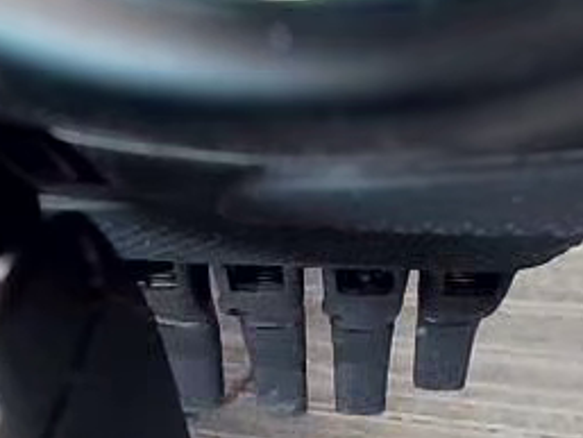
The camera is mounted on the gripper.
Checking: how far is pixel (x=543, y=71) from my camera right now? I need it in mm.

About 56 millimetres.

pixel (x=316, y=175) further than 100 millimetres from cam

No.

What is the distance between pixel (x=134, y=393) and pixel (x=463, y=46), measured point to point? I need it in mm.

About 40 millimetres.

Tell me: pixel (x=207, y=216) or pixel (x=547, y=371), which is nearer the camera?

Pixel (x=207, y=216).

Looking at this photo, what's the depth of pixel (x=134, y=393)? I need it in mm.

About 62 millimetres.

Depth of pixel (x=463, y=46) from the viewer? I need it in mm.

About 55 millimetres.

Tell me how far into the scene pixel (x=570, y=116) sits, measured from the camera. I need it in mm.

About 60 millimetres.

